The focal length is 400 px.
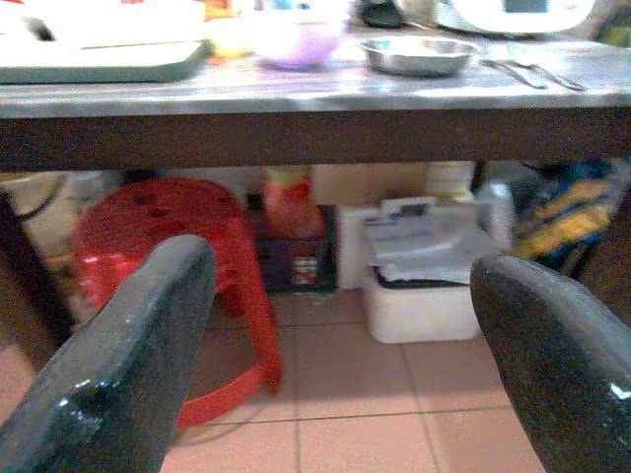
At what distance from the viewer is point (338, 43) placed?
552 mm

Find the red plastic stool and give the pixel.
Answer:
(158, 212)

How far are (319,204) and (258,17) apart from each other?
1.934 ft

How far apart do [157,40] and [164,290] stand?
0.657 meters

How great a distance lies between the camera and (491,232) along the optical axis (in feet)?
3.597

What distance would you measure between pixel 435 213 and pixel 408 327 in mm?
311

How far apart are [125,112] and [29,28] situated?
30.2cm

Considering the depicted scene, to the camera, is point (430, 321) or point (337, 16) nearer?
point (337, 16)

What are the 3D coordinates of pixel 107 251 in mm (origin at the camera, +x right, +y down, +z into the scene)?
(-346, 26, 654)

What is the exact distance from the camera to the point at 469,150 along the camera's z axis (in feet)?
1.741

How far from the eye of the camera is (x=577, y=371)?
0.210 feet

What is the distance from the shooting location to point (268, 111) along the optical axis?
45.2 cm

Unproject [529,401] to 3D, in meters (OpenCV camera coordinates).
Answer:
(0.040, 0.032, 0.078)

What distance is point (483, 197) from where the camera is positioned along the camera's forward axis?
1142mm

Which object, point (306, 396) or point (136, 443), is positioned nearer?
point (136, 443)

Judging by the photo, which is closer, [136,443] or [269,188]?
[136,443]

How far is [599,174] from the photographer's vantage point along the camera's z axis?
3.178ft

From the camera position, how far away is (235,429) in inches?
35.05
